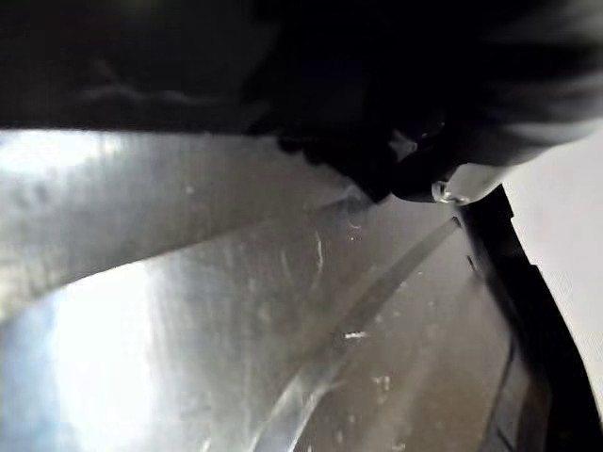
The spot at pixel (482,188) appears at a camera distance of 6.9 centimetres.
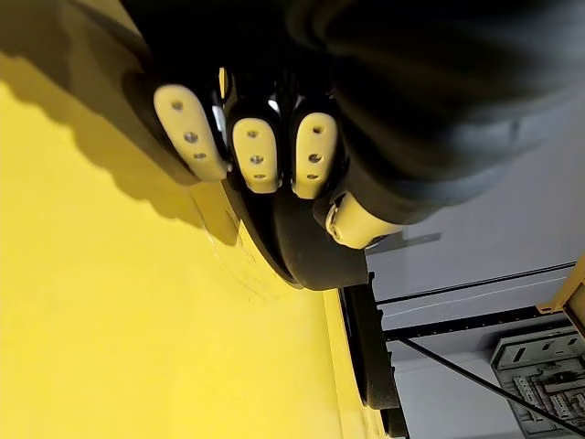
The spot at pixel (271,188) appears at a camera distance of 10.5 centimetres.
